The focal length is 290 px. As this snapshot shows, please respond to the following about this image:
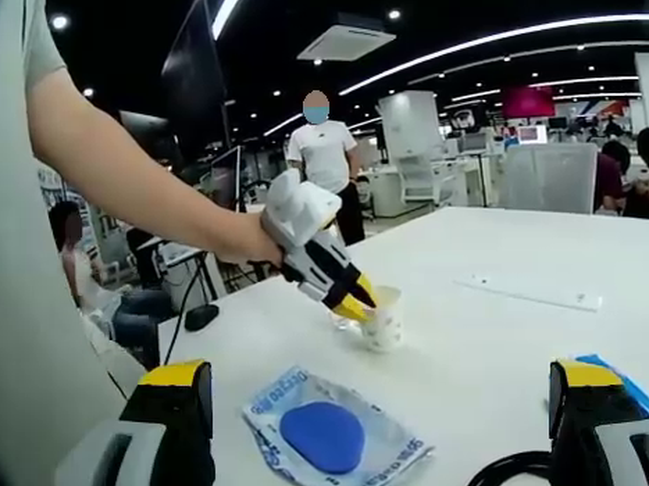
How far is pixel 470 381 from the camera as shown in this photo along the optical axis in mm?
299

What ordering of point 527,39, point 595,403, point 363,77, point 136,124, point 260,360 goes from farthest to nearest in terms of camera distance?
point 363,77 > point 527,39 > point 136,124 > point 260,360 > point 595,403

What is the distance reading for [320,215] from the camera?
1.024 feet

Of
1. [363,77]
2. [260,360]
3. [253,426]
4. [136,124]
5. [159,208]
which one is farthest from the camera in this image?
[363,77]

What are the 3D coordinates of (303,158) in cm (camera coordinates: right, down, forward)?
(-15.2, -57.0, 195.3)

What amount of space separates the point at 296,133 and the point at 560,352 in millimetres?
1983

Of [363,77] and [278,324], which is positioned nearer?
[278,324]

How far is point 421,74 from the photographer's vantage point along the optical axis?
4632 millimetres

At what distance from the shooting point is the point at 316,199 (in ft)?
1.026

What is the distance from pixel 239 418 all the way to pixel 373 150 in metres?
5.595

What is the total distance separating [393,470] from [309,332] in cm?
31.5

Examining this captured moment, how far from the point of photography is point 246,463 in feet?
0.841

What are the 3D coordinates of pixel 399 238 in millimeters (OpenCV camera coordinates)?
(242, -15, 927)

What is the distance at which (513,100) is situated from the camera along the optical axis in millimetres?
2496

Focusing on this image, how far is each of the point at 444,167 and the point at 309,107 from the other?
1.971 m

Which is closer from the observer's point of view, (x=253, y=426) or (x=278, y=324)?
(x=253, y=426)

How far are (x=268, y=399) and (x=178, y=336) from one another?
13.78 inches

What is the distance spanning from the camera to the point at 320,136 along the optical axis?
6.292ft

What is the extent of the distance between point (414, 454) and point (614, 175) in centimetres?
191.3

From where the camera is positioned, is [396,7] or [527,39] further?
[527,39]

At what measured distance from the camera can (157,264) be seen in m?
1.774

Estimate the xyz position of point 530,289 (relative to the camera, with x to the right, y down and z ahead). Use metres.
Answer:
(0.370, 0.090, 0.436)

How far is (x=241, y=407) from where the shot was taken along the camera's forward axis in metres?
0.350
